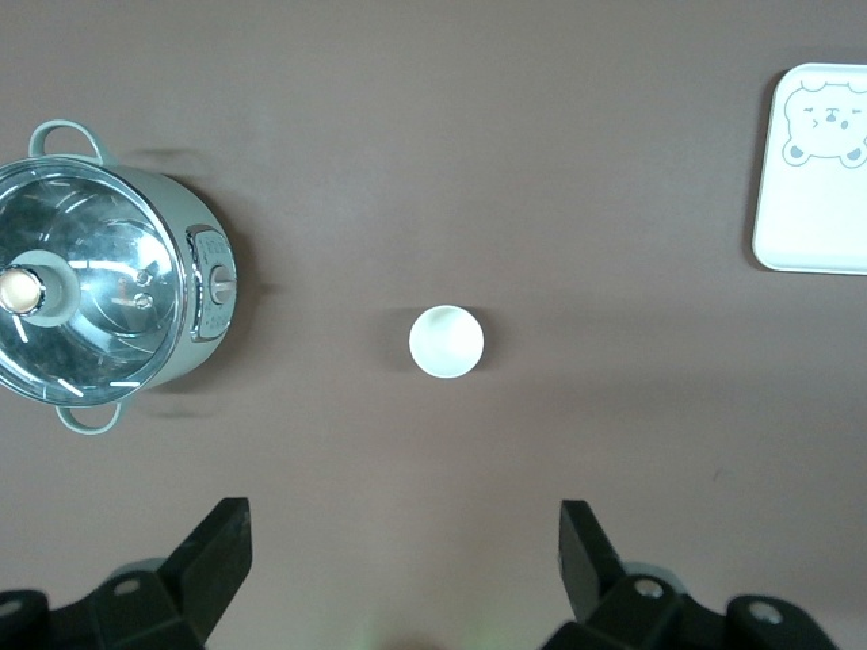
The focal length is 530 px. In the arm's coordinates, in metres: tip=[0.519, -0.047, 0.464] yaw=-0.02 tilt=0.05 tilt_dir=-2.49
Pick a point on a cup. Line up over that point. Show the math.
Cup: pixel (447, 340)
Where the gripper would land: (443, 346)
Gap right in the picture: about 0.005 m
Gap up in the picture: about 0.006 m
Picture right, in the arm's axes = (cos(yaw), sin(yaw)) = (cos(-0.02), sin(-0.02)) = (1.000, -0.020)
Picture up, in the arm's axes = (-sin(yaw), cos(yaw)) = (0.020, 1.000)
Move = gap right * picture right + gap up * picture up = 0.005 * (1.000, -0.020) + 0.006 * (0.020, 1.000) = (0.005, 0.006) m
New position = tip + move = (0.519, -0.047) + (0.005, 0.006) = (0.524, -0.041) m
Distance to move = sqrt(0.005^2 + 0.006^2) = 0.008 m
Lined up to begin with (within 0.02 m)? 0.008 < 0.02, so yes
